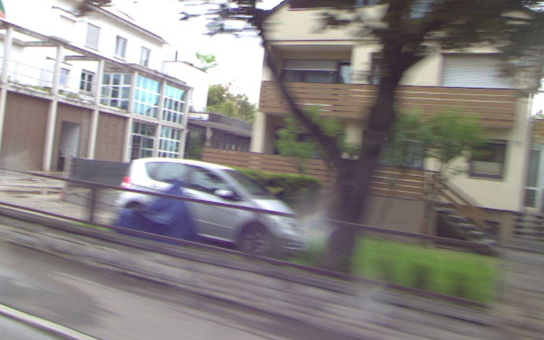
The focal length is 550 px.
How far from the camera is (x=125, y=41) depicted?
118 feet

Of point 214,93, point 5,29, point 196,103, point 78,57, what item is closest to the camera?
point 5,29

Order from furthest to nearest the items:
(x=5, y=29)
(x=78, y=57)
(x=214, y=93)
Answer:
(x=214, y=93)
(x=78, y=57)
(x=5, y=29)

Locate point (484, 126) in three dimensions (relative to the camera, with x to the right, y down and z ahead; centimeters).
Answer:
(658, -133, 1861)

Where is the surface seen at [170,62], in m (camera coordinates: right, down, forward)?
(-7.55, -7.69, 39.84)

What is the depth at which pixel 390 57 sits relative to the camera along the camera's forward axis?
774cm

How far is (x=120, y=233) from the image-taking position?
7164 millimetres

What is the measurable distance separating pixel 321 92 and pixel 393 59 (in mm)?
12374

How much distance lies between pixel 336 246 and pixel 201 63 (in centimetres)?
3667

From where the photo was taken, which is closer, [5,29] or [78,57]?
[5,29]

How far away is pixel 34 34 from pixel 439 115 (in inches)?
857

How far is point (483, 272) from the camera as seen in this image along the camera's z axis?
12.3 metres

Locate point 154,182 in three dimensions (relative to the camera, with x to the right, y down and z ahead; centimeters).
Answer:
(-233, 25, 1064)

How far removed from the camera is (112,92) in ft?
109

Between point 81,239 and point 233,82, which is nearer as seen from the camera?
point 81,239

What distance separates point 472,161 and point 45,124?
1924cm

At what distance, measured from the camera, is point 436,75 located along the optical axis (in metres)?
19.2

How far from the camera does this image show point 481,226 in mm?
17259

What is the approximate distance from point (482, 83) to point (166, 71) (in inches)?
1019

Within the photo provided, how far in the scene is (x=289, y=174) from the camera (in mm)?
19911

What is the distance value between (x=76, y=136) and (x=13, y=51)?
539 cm

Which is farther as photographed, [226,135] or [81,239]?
[226,135]

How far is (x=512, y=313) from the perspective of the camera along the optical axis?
5.02 meters
